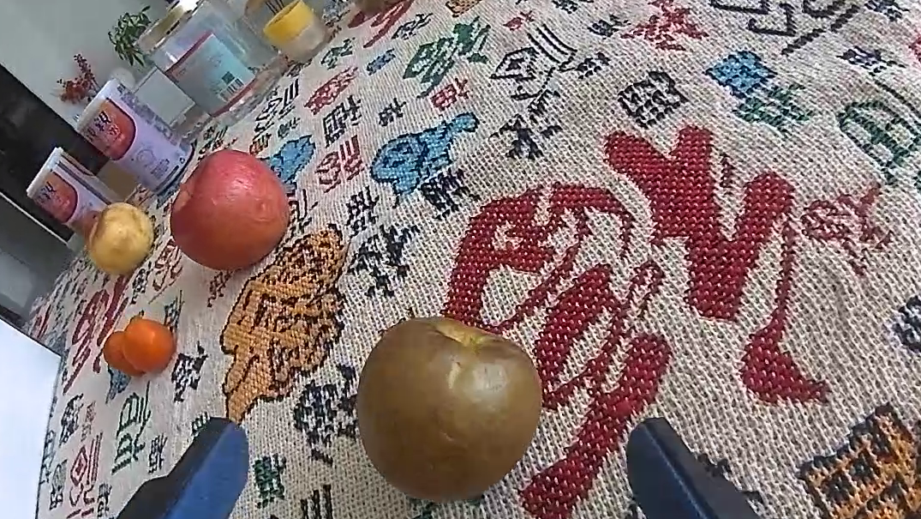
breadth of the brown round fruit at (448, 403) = 4.4 centimeters
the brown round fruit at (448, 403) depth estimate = 11.5 centimeters
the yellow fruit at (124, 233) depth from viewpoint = 37.9 centimeters
